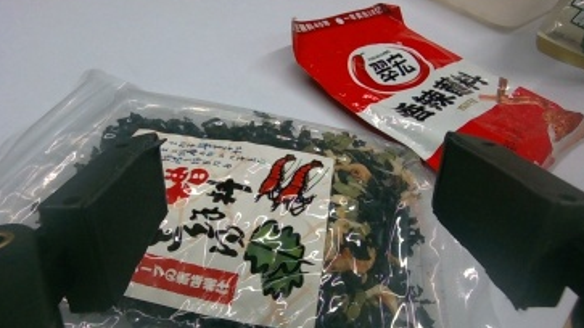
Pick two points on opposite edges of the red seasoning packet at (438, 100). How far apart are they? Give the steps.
Physical size ≈ 21.3 cm
Opposite edges: (302, 21), (548, 165)
Size in pixels = √((548 - 302)² + (165 - 21)²) = 285 px
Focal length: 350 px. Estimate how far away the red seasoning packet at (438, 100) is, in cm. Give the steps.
Depth = focal length · physical size / size in pixels = 350 · 21.3 / 285 = 26.2 cm
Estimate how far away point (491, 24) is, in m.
0.383
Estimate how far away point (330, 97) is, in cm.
27.5
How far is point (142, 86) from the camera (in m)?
0.266
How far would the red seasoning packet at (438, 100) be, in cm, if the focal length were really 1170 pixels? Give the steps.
Depth = focal length · physical size / size in pixels = 1170 · 21.3 / 285 = 87.4 cm
